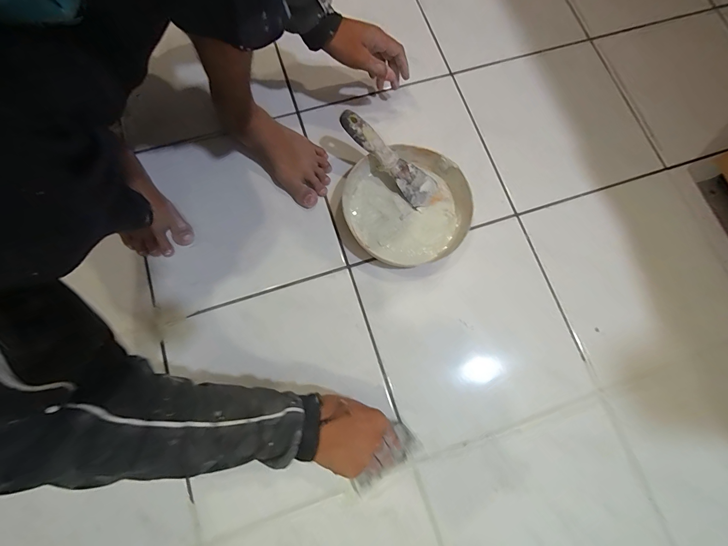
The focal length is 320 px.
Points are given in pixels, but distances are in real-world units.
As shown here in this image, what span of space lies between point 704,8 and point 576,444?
0.90 m

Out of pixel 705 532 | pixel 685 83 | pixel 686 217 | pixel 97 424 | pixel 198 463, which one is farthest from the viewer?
pixel 685 83

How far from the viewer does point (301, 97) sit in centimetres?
58.9

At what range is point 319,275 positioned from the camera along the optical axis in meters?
0.52

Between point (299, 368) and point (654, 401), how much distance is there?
52.1 centimetres

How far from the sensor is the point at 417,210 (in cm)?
53.2

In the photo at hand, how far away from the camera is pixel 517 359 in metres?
0.49

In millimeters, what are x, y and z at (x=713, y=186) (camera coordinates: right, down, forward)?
(578, -144, 530)

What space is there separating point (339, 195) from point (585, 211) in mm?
424

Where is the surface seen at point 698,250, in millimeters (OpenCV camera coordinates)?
(583, -39, 560)

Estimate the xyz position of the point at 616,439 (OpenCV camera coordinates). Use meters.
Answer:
(0.361, 0.237, 0.458)

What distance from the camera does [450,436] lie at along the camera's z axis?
1.525ft

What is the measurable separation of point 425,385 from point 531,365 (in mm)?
165

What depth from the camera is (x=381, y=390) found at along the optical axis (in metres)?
0.48

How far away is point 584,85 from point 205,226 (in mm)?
784

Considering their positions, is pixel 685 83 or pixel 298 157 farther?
pixel 685 83

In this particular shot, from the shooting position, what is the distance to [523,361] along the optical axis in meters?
0.48

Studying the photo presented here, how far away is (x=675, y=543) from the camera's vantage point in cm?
42.6

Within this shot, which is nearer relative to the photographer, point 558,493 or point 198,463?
point 198,463

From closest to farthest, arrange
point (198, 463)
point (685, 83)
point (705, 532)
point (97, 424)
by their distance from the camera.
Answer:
point (97, 424) < point (198, 463) < point (705, 532) < point (685, 83)

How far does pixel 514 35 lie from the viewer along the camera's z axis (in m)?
0.65

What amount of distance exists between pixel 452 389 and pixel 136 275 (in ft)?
1.68

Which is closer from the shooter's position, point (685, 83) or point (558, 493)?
point (558, 493)
